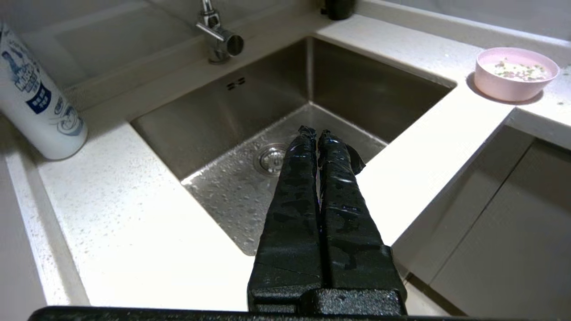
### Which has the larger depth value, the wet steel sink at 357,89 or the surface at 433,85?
The wet steel sink at 357,89

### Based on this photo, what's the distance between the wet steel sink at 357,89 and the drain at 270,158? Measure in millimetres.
279mm

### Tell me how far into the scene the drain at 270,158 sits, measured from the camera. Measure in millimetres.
737mm

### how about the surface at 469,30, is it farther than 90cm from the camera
No

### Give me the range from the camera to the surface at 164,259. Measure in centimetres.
33.1cm

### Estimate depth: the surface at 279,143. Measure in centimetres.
76.8cm

